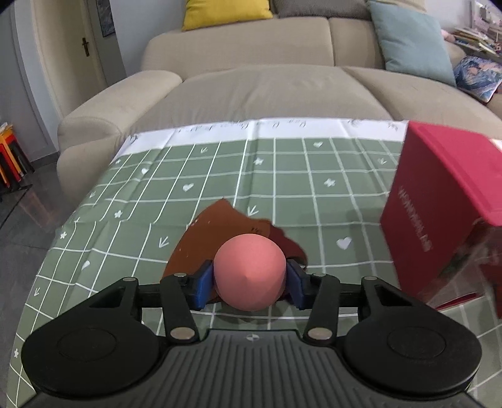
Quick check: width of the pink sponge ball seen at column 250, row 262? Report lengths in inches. 1.6in.
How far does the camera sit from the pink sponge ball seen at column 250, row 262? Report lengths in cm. 12.1cm.
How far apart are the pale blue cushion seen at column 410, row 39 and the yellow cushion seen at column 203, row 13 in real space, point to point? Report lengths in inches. 38.1in.
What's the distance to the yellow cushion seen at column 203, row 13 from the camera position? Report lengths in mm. 796mm.
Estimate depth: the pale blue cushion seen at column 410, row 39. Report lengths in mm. 656mm.
